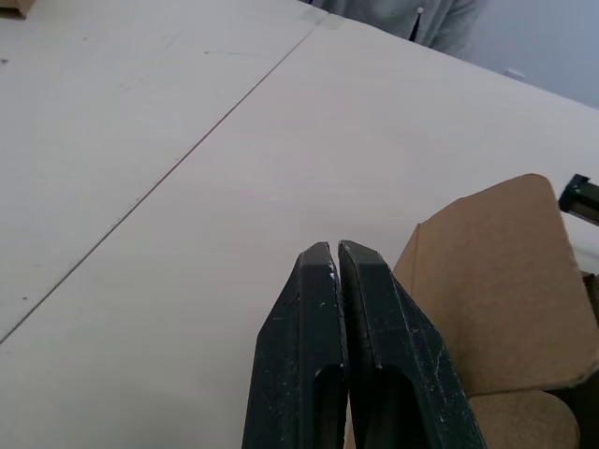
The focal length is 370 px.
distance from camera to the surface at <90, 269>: 0.181 m.
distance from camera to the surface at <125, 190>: 0.214 m.
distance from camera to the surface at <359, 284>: 0.070 m.
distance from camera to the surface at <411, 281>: 0.129 m.
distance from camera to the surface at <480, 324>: 0.088 m.
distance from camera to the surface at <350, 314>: 0.071 m.
